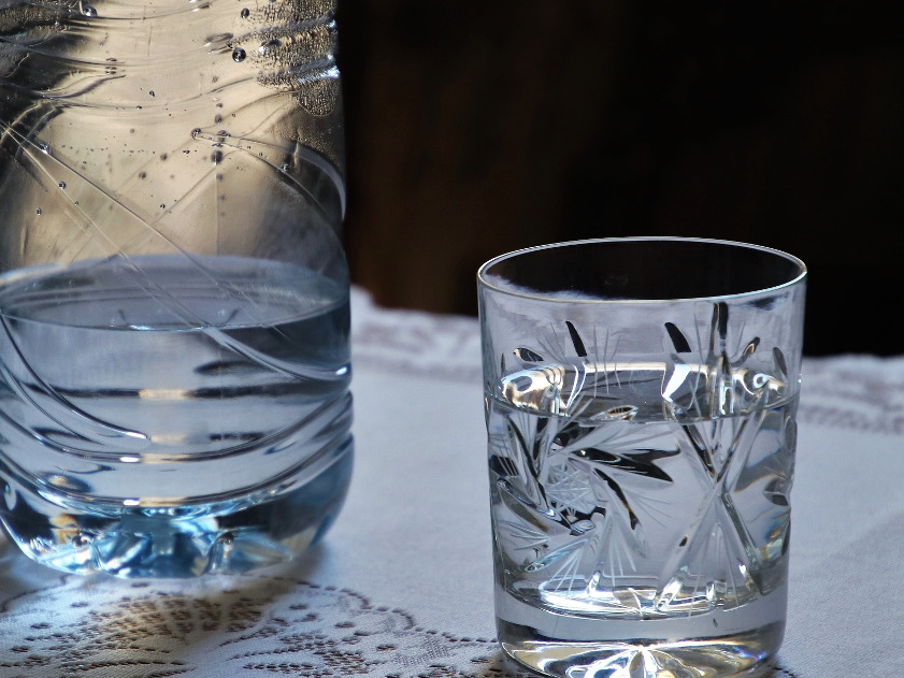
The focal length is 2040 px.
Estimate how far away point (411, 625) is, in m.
0.513
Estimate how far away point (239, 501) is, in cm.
55.0
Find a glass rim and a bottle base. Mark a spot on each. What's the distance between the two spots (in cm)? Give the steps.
Glass rim: at (637, 300), depth ≈ 47.3 cm
Bottle base: at (167, 525), depth ≈ 54.9 cm
Offset in the image plane ≈ 13.0 cm
Depth offset = 54.9 - 47.3 = 7.6 cm
Straight-line distance = √(offset in the image plane² + depth offset²) = √(13.0² + 7.6²) = 15.1 cm
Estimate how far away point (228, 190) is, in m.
0.547
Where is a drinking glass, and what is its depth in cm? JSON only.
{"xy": [643, 457], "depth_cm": 45.5}
